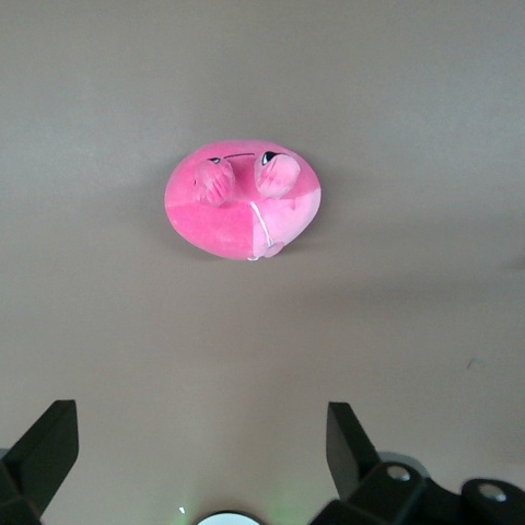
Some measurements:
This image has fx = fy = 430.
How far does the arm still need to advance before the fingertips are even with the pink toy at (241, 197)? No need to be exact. approximately 30 centimetres
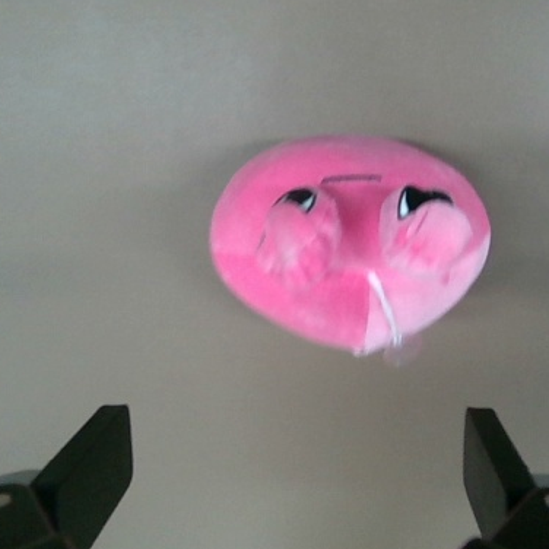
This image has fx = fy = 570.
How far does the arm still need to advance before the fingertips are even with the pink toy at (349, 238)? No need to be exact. approximately 15 centimetres
